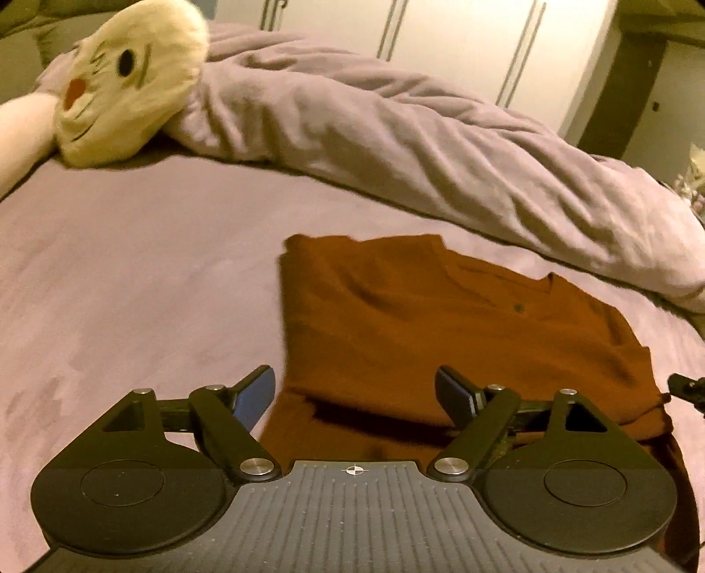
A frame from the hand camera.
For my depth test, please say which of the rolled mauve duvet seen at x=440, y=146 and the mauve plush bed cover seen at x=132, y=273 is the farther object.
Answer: The rolled mauve duvet.
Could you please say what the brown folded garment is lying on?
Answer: The brown folded garment is lying on the bed.
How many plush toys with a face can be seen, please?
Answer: There is one plush toy with a face.
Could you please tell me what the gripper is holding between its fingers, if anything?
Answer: Nothing
